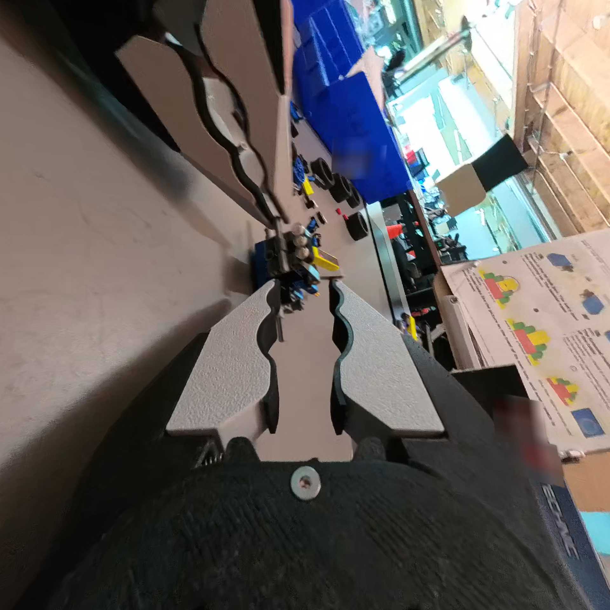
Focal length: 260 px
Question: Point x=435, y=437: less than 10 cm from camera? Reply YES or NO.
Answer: YES

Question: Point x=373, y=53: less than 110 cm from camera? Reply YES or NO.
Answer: YES

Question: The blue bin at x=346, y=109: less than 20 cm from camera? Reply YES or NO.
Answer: NO

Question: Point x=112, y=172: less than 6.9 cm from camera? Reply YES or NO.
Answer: NO

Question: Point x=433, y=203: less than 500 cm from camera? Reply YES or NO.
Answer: YES

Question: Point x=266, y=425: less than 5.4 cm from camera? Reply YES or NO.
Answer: NO

